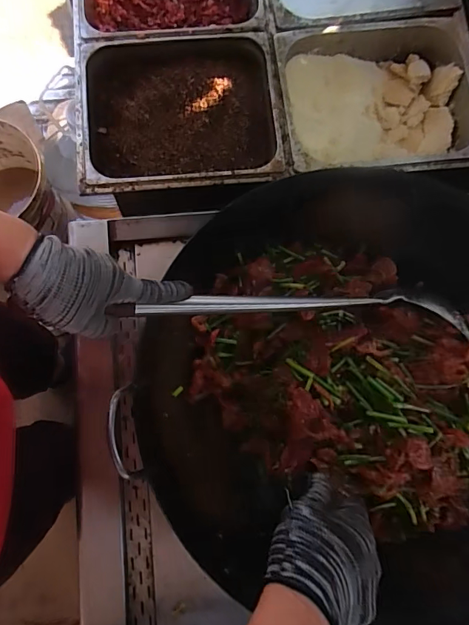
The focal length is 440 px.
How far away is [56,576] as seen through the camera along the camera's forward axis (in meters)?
1.07

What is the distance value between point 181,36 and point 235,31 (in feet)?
0.30

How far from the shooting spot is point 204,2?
2.515ft

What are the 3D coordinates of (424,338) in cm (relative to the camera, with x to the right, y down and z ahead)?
(19.5, 2.3, 49.3)

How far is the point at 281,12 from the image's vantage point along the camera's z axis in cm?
70.1

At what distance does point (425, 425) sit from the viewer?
46.4 centimetres

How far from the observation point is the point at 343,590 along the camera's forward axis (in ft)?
1.15

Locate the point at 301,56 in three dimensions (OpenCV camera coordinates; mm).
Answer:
(112, -439, 730)

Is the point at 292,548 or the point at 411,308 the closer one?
the point at 292,548

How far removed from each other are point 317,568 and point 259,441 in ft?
0.70

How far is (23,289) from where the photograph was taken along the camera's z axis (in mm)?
329

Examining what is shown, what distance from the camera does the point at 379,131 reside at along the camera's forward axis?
77.6cm

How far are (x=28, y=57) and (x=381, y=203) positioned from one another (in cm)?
175.1

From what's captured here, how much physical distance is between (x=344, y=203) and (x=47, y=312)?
385 millimetres

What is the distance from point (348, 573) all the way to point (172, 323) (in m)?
0.28

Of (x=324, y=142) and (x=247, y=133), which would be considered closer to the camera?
(x=247, y=133)

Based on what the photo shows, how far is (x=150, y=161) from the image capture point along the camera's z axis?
68.2 centimetres

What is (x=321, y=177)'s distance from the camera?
0.51m

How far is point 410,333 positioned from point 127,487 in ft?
1.35

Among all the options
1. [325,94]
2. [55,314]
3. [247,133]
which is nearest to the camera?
[55,314]

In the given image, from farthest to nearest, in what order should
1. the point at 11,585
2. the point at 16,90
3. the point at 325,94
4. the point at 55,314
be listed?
1. the point at 16,90
2. the point at 11,585
3. the point at 325,94
4. the point at 55,314

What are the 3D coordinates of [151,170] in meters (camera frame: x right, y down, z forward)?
(-0.138, -0.237, 0.685)

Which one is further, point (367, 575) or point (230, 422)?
point (230, 422)
